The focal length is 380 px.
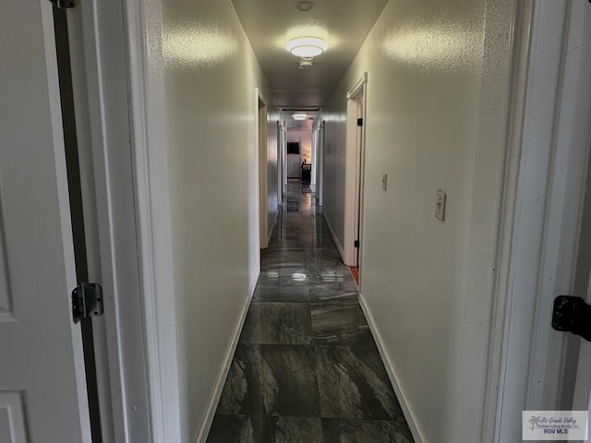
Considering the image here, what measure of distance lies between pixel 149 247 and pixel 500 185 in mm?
817

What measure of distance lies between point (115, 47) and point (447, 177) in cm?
111

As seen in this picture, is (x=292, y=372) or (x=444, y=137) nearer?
(x=444, y=137)

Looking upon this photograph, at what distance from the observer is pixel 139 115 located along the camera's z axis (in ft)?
2.70

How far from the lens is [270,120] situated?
5.83 m

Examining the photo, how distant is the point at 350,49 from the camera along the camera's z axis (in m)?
3.44

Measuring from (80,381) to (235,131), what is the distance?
6.59 ft

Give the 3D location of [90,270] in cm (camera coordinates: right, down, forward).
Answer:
(-46, 11, 86)

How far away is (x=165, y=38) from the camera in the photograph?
3.94 ft

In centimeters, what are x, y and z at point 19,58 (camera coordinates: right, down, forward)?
(-54, -32, 74)

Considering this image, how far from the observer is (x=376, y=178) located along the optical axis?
269cm

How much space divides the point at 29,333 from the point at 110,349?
169mm

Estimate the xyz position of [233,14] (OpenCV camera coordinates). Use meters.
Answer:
(-0.40, -1.33, 2.43)

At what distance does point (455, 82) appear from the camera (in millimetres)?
1300

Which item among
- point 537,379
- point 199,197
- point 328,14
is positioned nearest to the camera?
point 537,379

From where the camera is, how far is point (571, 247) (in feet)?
2.72

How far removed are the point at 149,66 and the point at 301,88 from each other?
5.18 m

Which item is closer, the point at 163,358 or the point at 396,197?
the point at 163,358

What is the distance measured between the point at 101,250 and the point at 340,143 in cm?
442

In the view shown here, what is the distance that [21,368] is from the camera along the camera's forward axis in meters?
0.84

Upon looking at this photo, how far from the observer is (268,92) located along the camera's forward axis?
5.30 meters

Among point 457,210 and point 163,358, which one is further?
point 457,210

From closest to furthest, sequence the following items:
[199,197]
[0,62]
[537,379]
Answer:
[0,62] < [537,379] < [199,197]
